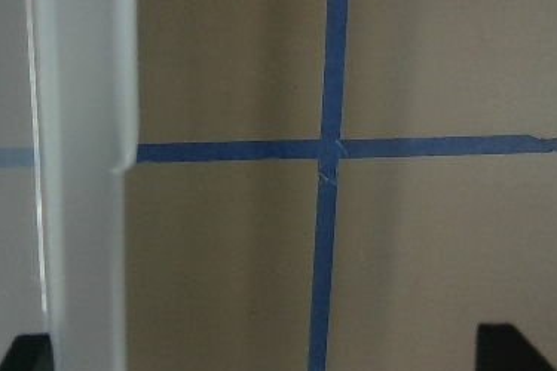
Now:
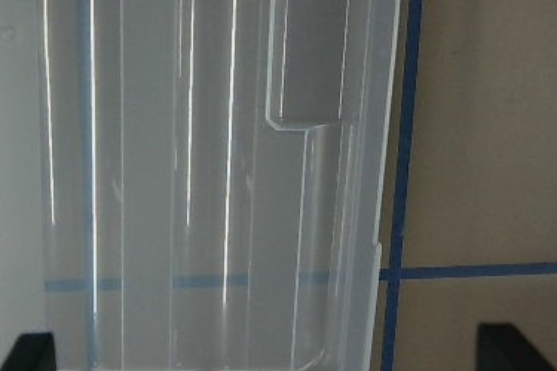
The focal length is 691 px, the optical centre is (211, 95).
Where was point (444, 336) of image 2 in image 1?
out of view
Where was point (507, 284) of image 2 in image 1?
out of view
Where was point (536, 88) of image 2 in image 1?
[500, 296]
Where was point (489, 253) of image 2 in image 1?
out of view
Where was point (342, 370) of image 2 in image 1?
out of view
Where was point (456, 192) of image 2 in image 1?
out of view
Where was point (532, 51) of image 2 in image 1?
[494, 250]
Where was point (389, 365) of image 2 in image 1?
out of view
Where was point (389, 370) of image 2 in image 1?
out of view
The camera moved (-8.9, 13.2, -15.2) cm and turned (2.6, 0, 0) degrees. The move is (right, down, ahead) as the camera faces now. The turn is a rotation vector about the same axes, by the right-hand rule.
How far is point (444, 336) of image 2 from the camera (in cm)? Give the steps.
In image 1: out of view, so can't triangulate
Estimated depth ≈ 56.7 cm
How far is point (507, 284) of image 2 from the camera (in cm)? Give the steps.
In image 1: out of view, so can't triangulate
Estimated depth ≈ 56.0 cm
